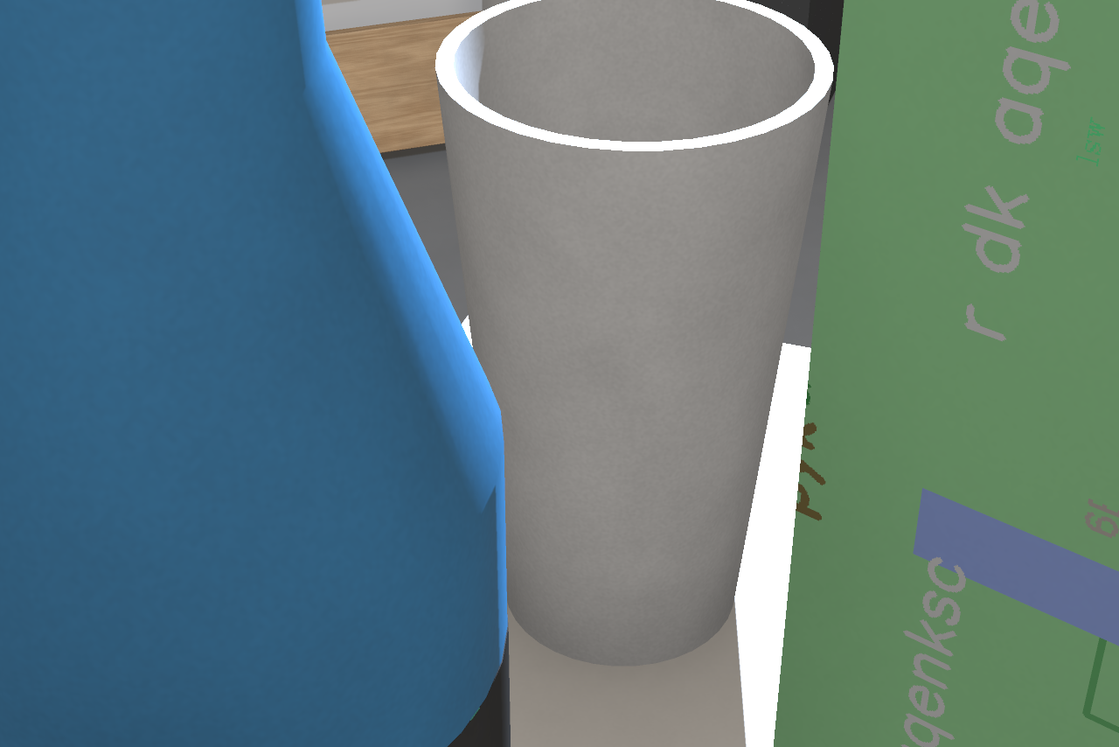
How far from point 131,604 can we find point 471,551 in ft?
0.105

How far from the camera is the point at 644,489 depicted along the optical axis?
316 mm

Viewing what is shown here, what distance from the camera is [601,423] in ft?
1.007

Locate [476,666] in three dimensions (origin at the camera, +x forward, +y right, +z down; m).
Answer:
(0.171, -0.008, 0.028)

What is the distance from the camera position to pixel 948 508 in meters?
0.159

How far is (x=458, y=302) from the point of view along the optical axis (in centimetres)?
162.5

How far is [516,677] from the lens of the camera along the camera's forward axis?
1.121 feet

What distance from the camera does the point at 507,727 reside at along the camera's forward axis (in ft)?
0.617

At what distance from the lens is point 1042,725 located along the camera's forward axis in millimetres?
163

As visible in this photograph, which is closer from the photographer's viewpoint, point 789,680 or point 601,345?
point 789,680

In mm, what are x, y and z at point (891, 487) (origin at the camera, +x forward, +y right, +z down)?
(162, 30, 10)

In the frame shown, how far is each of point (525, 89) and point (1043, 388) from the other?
0.192 metres

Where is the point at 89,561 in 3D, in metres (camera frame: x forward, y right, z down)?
(0.144, -0.037, 0.015)

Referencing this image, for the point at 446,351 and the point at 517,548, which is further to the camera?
the point at 517,548

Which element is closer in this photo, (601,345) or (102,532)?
(102,532)

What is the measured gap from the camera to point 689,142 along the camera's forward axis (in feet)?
0.901

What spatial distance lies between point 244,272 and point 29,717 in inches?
1.69

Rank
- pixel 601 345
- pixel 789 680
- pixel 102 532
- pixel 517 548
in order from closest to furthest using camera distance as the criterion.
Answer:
pixel 102 532 → pixel 789 680 → pixel 601 345 → pixel 517 548

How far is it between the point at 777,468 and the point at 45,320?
0.894ft

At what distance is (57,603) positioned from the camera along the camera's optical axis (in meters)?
0.145

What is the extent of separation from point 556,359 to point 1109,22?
17.8 centimetres

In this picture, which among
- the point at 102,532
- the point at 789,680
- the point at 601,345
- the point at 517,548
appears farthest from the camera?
the point at 517,548

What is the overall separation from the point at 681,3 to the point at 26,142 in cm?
20.3
